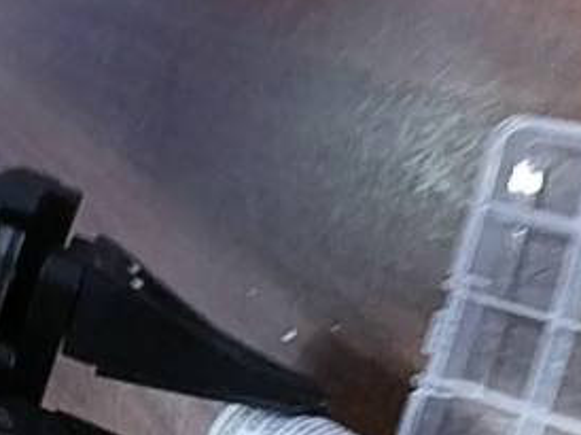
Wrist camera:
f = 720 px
point 225,64 depth from viewpoint: 0.297 metres
direct distance point 463,170–point 225,64: 0.123 metres
less depth (point 285,285 vs point 463,170): Point 463,170
point 302,185 z-depth: 0.256 metres
point 206,219/point 573,109 farther from lens: Point 206,219
true distance point 302,185 to point 223,41: 0.085 metres
